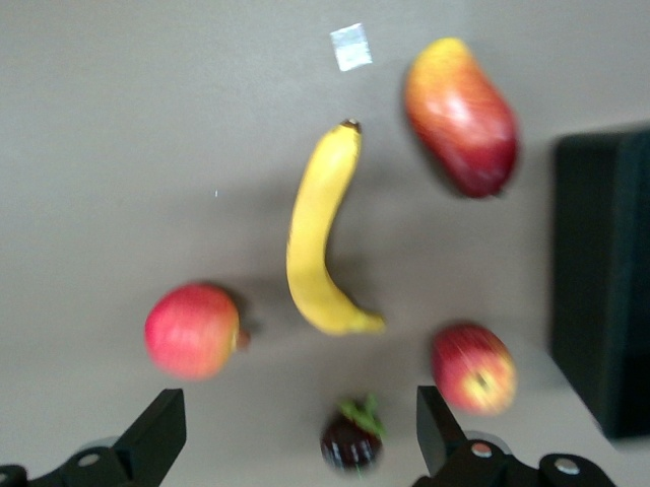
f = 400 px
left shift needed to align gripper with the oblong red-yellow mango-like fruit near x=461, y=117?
no
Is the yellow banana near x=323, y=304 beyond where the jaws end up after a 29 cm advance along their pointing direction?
no
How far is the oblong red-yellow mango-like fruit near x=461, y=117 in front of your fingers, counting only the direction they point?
It's 11.9 cm.
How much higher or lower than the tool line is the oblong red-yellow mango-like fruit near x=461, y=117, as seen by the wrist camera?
14.3 cm up in the wrist view.
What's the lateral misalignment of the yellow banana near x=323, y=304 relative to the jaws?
Something like 0.6 cm right.
